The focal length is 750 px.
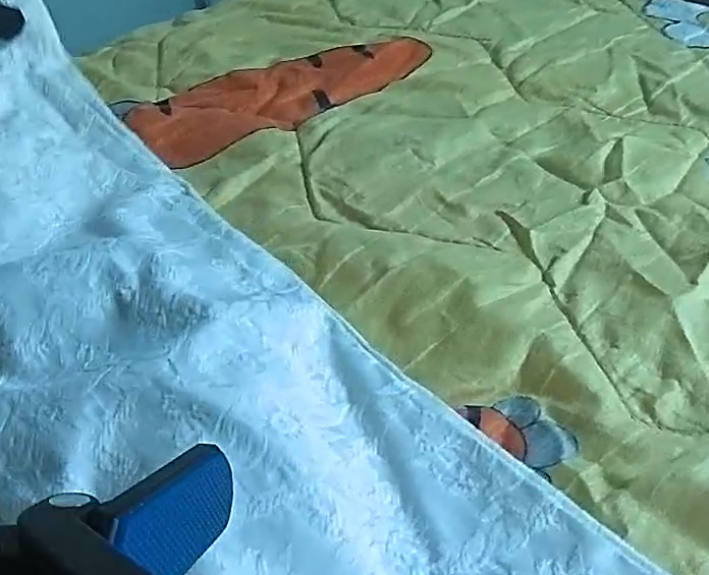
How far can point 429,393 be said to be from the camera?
0.241m

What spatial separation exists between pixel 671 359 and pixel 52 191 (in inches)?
10.14

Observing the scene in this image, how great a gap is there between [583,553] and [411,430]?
0.211 ft

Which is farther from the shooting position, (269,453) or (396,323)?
(396,323)

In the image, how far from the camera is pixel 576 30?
18.82 inches

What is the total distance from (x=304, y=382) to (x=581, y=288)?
0.117m

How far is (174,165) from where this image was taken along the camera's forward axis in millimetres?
385

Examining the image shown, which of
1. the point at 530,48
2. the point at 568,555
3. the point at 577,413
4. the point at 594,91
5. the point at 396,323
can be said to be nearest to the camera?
the point at 568,555

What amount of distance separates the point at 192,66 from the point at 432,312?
0.278 metres

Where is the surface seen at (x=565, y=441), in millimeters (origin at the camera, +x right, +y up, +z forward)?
(66, -49, 231)

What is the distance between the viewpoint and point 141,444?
0.705 feet

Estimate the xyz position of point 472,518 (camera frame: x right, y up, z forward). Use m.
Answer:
(0.031, -0.064, 0.203)

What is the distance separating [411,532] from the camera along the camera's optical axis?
0.662 feet

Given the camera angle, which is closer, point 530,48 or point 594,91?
point 594,91

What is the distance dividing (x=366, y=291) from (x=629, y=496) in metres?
0.130

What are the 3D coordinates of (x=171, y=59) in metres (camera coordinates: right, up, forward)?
(-0.125, 0.150, 0.485)

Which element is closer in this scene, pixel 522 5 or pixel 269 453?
pixel 269 453

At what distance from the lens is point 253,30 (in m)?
0.511

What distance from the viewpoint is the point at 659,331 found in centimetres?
26.2

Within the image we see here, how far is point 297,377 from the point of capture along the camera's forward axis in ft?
0.789

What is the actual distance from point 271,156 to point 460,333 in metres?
0.157

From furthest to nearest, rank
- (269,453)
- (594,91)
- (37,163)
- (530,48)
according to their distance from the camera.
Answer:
(530,48)
(594,91)
(37,163)
(269,453)

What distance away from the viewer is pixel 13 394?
0.234 metres
